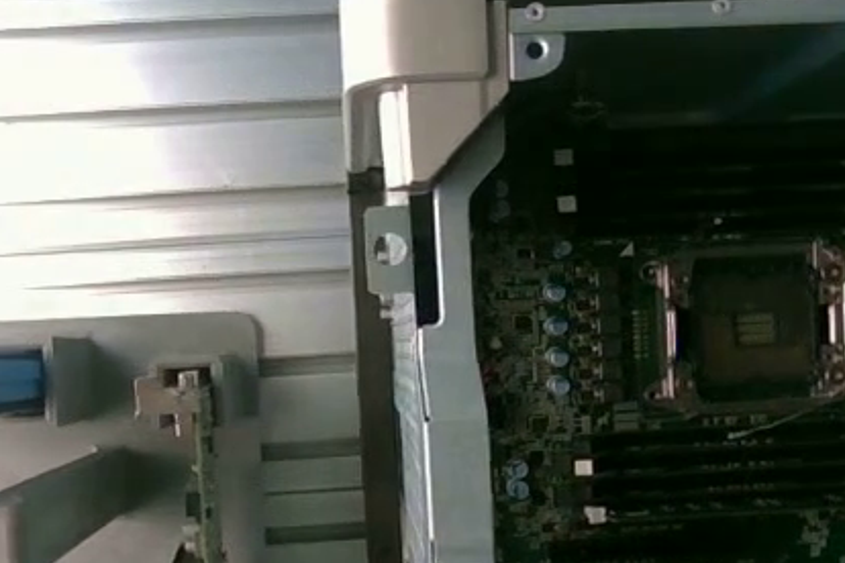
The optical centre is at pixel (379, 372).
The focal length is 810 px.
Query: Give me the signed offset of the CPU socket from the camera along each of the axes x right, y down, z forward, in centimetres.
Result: [16.8, -2.3, 36.2]
